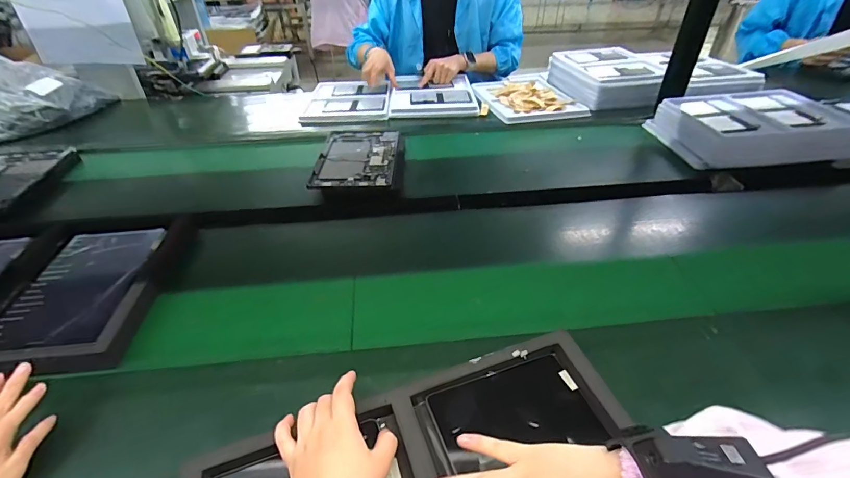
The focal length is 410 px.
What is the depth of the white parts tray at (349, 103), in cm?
123.1
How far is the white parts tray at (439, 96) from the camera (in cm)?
122.5
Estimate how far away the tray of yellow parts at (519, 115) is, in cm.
122.6
